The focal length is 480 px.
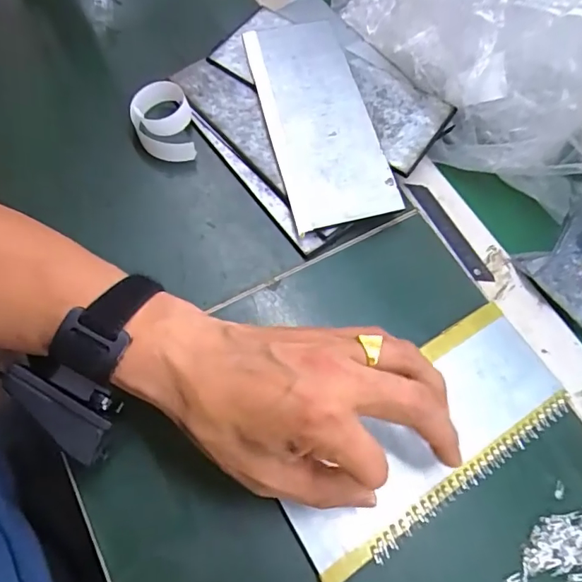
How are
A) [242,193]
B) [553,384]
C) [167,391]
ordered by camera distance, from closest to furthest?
1. [167,391]
2. [553,384]
3. [242,193]

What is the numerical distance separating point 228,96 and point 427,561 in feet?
1.191

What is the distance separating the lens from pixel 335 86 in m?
0.392

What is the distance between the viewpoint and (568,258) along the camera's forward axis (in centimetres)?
34.3

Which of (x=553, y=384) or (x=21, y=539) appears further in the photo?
(x=21, y=539)

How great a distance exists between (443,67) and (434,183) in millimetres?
104

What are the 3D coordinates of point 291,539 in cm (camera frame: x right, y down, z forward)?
(0.0, 14.1, 28.0)

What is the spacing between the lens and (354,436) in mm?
229

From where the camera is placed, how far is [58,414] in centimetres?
26.6

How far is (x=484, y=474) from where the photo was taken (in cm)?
29.9

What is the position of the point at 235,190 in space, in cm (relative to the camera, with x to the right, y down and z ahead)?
(-4.4, -8.0, 37.2)

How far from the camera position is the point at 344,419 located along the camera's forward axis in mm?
227

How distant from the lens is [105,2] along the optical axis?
44.7 cm

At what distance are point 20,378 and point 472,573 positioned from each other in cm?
28.0

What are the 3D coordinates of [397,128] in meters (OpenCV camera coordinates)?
(0.087, -0.134, 0.383)

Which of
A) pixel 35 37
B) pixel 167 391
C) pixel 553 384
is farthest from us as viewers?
pixel 35 37

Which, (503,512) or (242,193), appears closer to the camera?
(503,512)

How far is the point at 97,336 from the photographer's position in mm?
246

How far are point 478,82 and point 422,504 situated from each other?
318 millimetres

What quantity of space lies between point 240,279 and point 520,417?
0.688 ft

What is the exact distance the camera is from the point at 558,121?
348 millimetres

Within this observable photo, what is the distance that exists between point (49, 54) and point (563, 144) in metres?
0.444

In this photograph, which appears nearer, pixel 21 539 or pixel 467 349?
pixel 467 349
